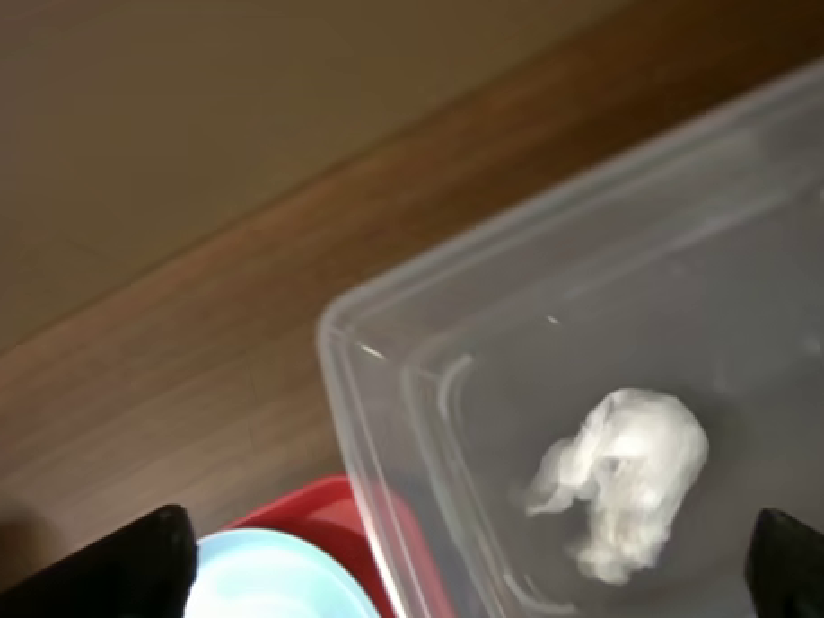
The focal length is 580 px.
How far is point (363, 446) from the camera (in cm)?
24.4
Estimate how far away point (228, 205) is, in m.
0.40
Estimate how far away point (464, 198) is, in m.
0.38
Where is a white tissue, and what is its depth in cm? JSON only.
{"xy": [625, 467], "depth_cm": 27.2}
